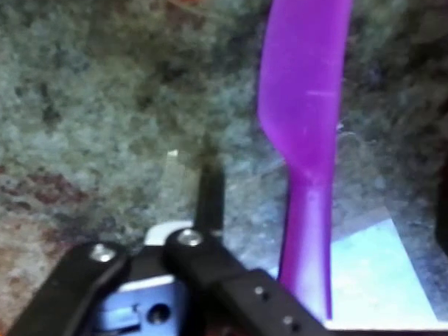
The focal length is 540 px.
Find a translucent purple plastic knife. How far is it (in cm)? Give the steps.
Pixel: (309, 15)
Edges: (259, 86), (340, 94)
Size in the image = sqrt((340 - 259)**2 + (94 - 86)**2) = 81 px
Real size ~ 2.1 cm
Depth = focal length * real size / size in the image = 540 * 2.1 / 81 = 14.0 cm
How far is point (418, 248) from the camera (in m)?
0.175
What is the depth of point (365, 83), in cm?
15.0
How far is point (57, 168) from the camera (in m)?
0.163
